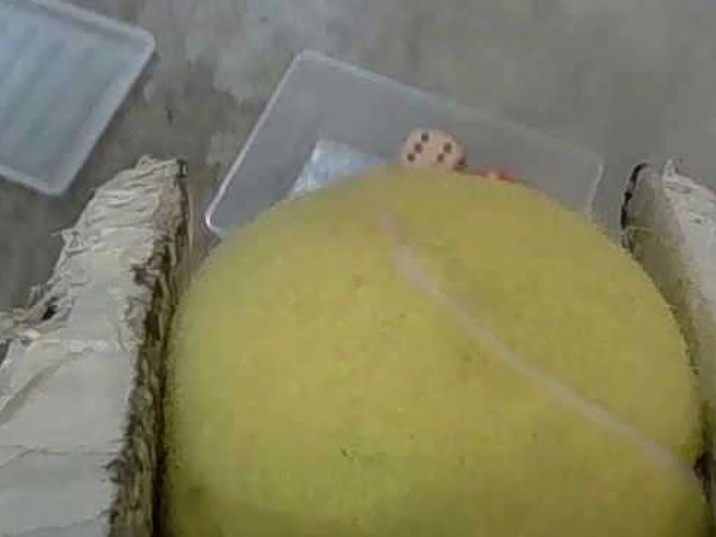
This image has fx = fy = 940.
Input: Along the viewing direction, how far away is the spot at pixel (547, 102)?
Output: ~83 centimetres
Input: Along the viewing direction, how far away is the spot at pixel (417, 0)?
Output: ~88 centimetres
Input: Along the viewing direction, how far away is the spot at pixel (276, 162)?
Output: ~81 centimetres
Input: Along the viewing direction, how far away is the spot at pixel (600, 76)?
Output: ~84 centimetres
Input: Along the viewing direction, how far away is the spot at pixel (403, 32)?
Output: ~86 centimetres
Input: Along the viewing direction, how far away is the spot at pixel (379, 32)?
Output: ~86 centimetres
